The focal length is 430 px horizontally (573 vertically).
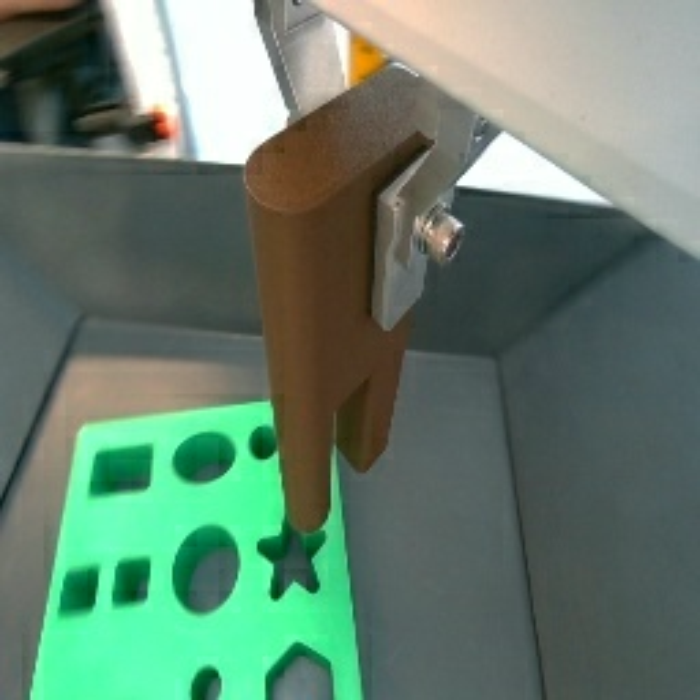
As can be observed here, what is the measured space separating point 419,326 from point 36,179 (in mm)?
404

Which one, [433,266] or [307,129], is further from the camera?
[433,266]

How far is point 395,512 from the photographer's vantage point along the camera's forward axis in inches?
16.27

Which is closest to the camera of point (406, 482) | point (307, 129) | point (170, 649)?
point (307, 129)

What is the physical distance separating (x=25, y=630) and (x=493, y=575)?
0.407m

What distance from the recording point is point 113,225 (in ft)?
1.429

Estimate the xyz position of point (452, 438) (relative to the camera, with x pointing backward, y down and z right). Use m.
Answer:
(-0.452, 0.071, 0.117)

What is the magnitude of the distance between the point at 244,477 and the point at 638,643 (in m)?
0.317

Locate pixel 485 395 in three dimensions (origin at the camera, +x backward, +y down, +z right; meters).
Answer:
(-0.477, 0.038, 0.160)

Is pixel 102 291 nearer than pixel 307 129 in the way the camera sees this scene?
No

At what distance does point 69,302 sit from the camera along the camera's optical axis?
1.624 ft

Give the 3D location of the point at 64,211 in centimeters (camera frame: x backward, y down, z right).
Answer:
(-42.8, -10.5, -28.2)

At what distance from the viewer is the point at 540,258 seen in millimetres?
425

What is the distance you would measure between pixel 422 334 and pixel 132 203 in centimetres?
32.2

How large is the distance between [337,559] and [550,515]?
0.201 meters

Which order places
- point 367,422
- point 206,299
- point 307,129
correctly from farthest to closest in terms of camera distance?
1. point 206,299
2. point 367,422
3. point 307,129

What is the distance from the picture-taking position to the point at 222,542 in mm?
375

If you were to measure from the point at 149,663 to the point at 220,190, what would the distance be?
31.0 centimetres

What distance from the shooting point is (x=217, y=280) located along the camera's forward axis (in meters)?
0.467

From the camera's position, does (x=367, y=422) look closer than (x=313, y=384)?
No

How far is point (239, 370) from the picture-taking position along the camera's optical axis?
479 millimetres

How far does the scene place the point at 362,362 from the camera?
0.536 feet

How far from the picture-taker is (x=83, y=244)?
0.450 metres
